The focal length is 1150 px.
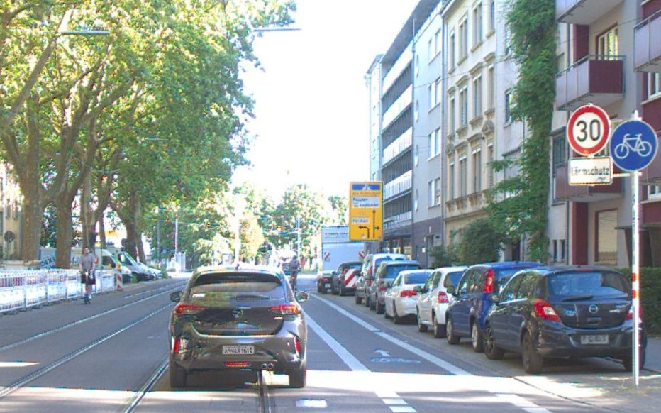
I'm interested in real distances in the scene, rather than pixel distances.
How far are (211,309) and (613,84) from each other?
24086mm

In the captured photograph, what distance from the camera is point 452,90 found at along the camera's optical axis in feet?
203

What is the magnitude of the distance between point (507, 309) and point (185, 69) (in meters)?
41.1

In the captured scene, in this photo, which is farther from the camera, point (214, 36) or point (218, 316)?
point (214, 36)

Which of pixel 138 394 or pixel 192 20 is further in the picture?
pixel 192 20

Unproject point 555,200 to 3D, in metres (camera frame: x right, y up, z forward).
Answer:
(8.00, 0.20, 41.03)

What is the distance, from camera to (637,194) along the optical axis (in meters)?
33.6

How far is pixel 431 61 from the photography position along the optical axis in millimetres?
69846

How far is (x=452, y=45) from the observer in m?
62.9

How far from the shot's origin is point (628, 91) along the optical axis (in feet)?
113

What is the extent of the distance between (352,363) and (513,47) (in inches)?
1070

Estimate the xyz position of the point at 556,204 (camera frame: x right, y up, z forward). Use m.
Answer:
(7.95, 0.06, 40.67)

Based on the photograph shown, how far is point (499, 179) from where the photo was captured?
50.1 meters

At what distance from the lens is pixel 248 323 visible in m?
12.9

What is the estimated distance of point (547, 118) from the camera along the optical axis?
41.5m

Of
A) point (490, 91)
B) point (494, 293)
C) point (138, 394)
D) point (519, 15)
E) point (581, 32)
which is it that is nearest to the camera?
point (138, 394)

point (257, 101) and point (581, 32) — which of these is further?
point (257, 101)

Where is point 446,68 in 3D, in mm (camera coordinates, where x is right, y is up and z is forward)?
(6416, 7276, 64169)

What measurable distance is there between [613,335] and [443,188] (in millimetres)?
48281

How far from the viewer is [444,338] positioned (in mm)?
23891

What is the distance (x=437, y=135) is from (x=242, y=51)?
15.1 m

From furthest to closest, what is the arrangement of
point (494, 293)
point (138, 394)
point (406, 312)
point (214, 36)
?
1. point (214, 36)
2. point (406, 312)
3. point (494, 293)
4. point (138, 394)

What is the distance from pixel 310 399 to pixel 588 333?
200 inches
